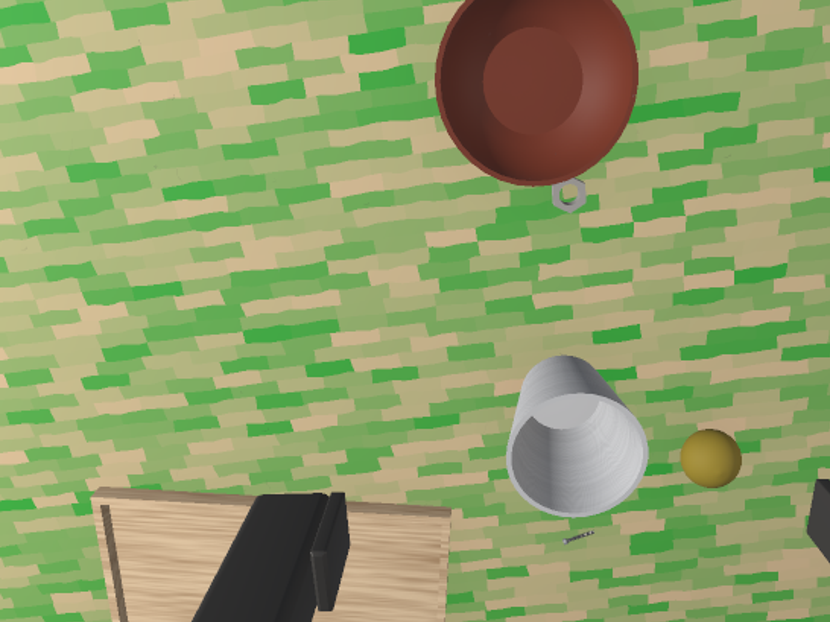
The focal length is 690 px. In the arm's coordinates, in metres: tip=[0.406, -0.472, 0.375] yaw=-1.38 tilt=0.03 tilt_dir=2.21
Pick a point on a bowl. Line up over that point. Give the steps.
Bowl: at (535, 84)
Where the gripper would land: (512, 187)
Gap right in the picture ≈ 0.013 m
Gap up in the picture ≈ 0.058 m
Picture right, in the arm's axes = (cos(yaw), sin(yaw)) = (cos(-1.38), sin(-1.38)) = (0.190, -0.982)
Picture up, in the arm's axes = (-sin(yaw), cos(yaw)) = (0.982, 0.190)
Move = gap right × picture right + gap up × picture up = 0.013 × (0.190, -0.982) + 0.058 × (0.982, 0.190) = (0.059, -0.002) m
Target = tip + move = (0.406, -0.472) + (0.059, -0.002) = (0.465, -0.474) m
Distance to move = √(0.059² + (-0.002)²) = 0.059 m
Lined up before the move (within 0.02 m)? 0.059 ≥ 0.02, so no
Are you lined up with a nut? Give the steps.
Nut: at (572, 204)
Where the gripper would land: (512, 187)
Gap right in the picture ≈ 0.036 m
Gap up in the picture ≈ -0.010 m
Picture right, in the arm's axes = (cos(yaw), sin(yaw)) = (cos(-1.38), sin(-1.38)) = (0.190, -0.982)
Picture up, in the arm's axes = (-sin(yaw), cos(yaw)) = (0.982, 0.190)
Move = gap right × picture right + gap up × picture up = 0.036 × (0.190, -0.982) + (-0.010) × (0.982, 0.190) = (-0.003, -0.037) m
Target = tip + move = (0.406, -0.472) + (-0.003, -0.037) = (0.403, -0.509) m
Distance to move = √((-0.003)² + (-0.037)²) = 0.037 m
Lined up (within 0.02 m)? 0.037 ≥ 0.02, so no
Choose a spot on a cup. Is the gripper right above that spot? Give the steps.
Cup: at (573, 441)
Where the gripper would land: (512, 187)
Gap right in the picture ≈ 0.040 m
Gap up in the picture ≈ -0.166 m
Picture right, in the arm's axes = (cos(yaw), sin(yaw)) = (cos(-1.38), sin(-1.38)) = (0.190, -0.982)
Picture up, in the arm's axes = (-sin(yaw), cos(yaw)) = (0.982, 0.190)
Move = gap right × picture right + gap up × picture up = 0.040 × (0.190, -0.982) + (-0.166) × (0.982, 0.190) = (-0.155, -0.071) m
Target = tip + move = (0.406, -0.472) + (-0.155, -0.071) = (0.251, -0.543) m
Distance to move = √((-0.155)² + (-0.071)²) = 0.170 m
Lined up (within 0.02 m)? 0.170 ≥ 0.02, so no
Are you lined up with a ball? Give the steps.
Ball: at (710, 458)
Where the gripper would land: (512, 187)
Gap right in the picture ≈ 0.128 m
Gap up in the picture ≈ -0.170 m
Picture right, in the arm's axes = (cos(yaw), sin(yaw)) = (cos(-1.38), sin(-1.38)) = (0.190, -0.982)
Picture up, in the arm's axes = (-sin(yaw), cos(yaw)) = (0.982, 0.190)
Move = gap right × picture right + gap up × picture up = 0.128 × (0.190, -0.982) + (-0.170) × (0.982, 0.190) = (-0.143, -0.158) m
Target = tip + move = (0.406, -0.472) + (-0.143, -0.158) = (0.263, -0.630) m
Distance to move = √((-0.143)² + (-0.158)²) = 0.213 m
Lined up (within 0.02 m)? 0.213 ≥ 0.02, so no
